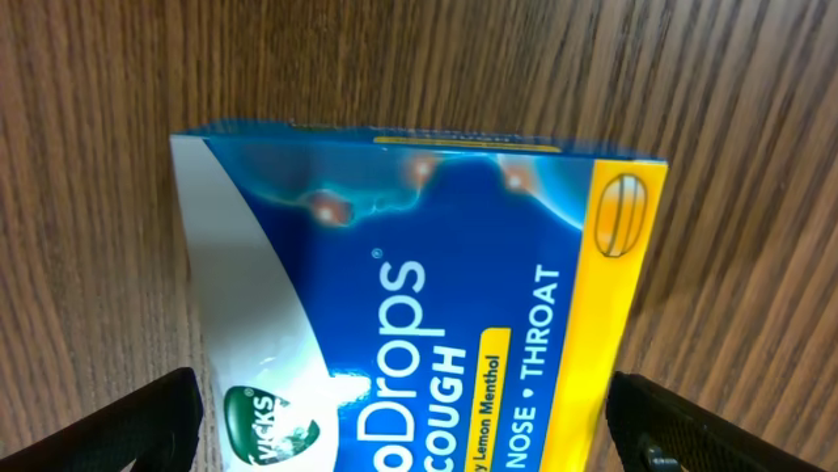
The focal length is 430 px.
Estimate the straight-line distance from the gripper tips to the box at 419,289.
3.1 centimetres
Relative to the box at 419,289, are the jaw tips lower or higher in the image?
lower
